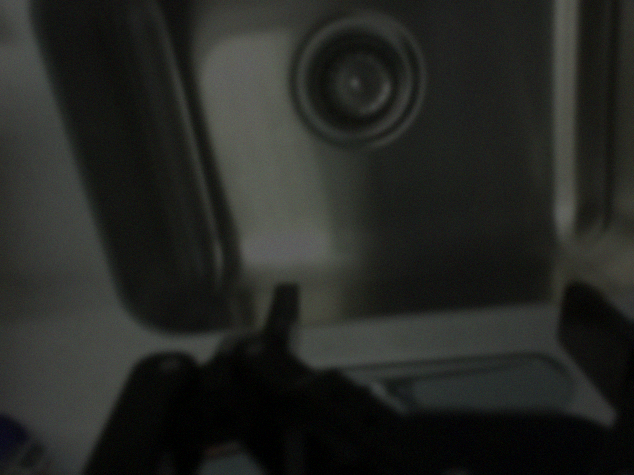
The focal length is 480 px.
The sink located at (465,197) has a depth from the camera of 46.2cm.
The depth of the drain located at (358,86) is 45.7cm.
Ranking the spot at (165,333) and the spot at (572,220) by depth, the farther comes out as the spot at (572,220).
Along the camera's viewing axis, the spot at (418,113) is 45.0cm out.
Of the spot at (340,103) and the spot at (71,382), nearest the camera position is the spot at (71,382).
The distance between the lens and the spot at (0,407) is 40.9cm.
